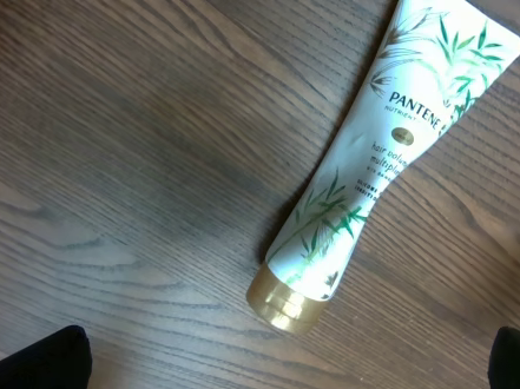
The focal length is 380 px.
Q: lateral offset of the tube at (448, 48) from the end effector's fingertips. Use a full sentence.
The sideways correction needed to align the end effector with the tube at (448, 48) is 8.9 cm right.
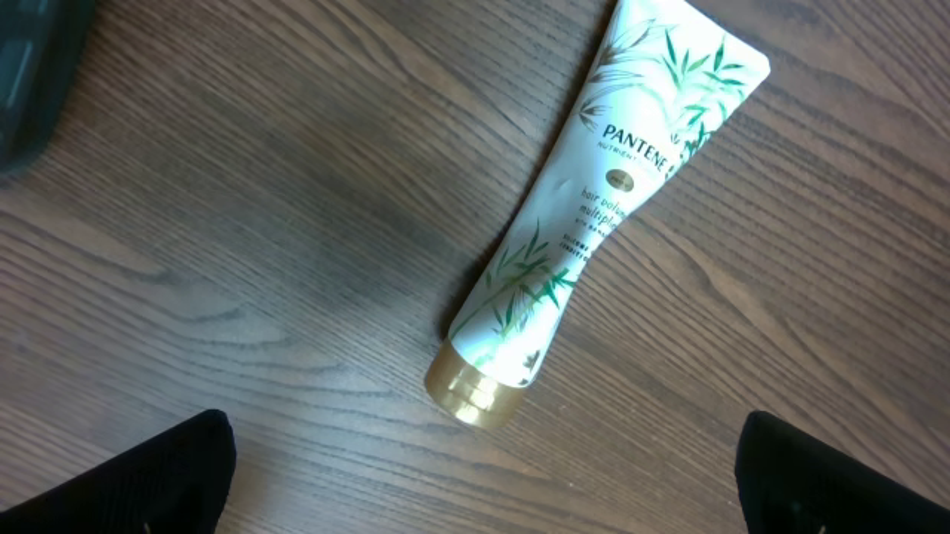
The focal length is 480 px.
Q: lateral offset of the gold cap at (483, 401) from the end effector's fingertips. Use a full sentence.
The sideways correction needed to align the end effector with the gold cap at (483, 401) is 0.4 cm right.
